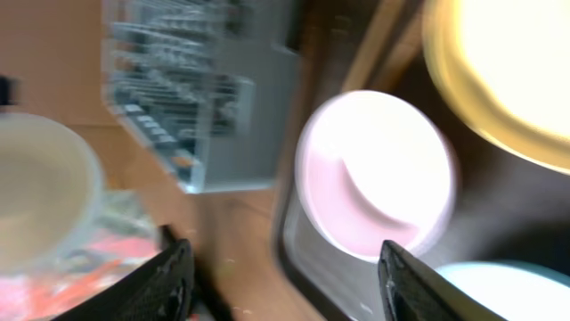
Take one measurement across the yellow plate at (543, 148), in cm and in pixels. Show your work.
Actual size ≈ 12.4 cm
Edges: (425, 17), (544, 166)
Size in the image = √((544 - 425)² + (166 - 17)²) = 191 px
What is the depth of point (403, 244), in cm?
20.3
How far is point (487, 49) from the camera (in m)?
0.18
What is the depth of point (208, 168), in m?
0.30
